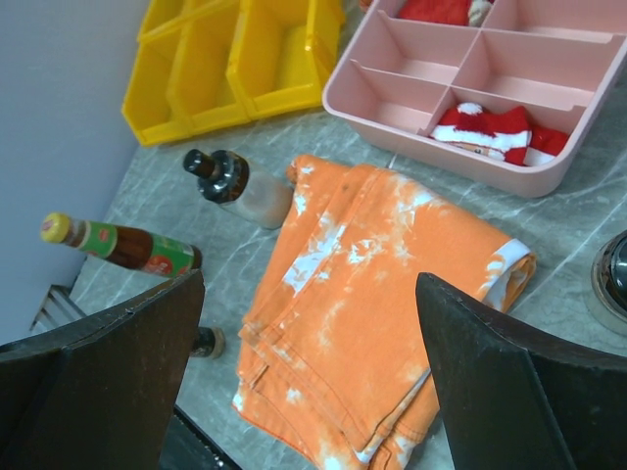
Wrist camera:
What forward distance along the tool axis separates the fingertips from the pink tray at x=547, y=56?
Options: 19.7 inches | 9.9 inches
9.9 inches
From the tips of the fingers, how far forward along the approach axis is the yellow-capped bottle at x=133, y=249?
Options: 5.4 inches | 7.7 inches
7.7 inches
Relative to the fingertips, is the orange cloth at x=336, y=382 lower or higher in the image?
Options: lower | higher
lower
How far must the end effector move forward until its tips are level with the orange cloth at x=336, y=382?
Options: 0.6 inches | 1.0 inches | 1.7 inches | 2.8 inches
1.7 inches
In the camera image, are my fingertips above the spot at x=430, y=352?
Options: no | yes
yes
